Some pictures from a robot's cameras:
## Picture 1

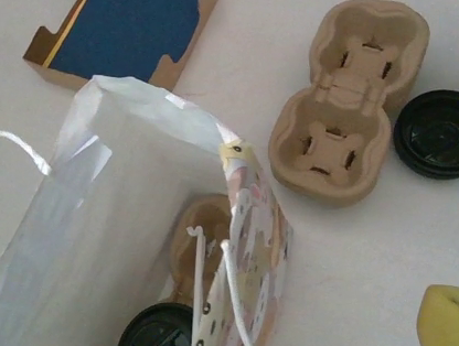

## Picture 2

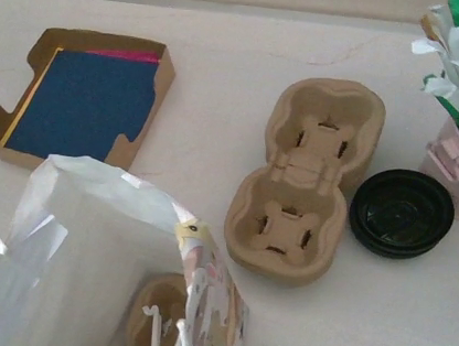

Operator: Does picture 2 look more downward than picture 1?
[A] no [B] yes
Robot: A
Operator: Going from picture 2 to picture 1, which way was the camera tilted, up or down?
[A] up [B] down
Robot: B
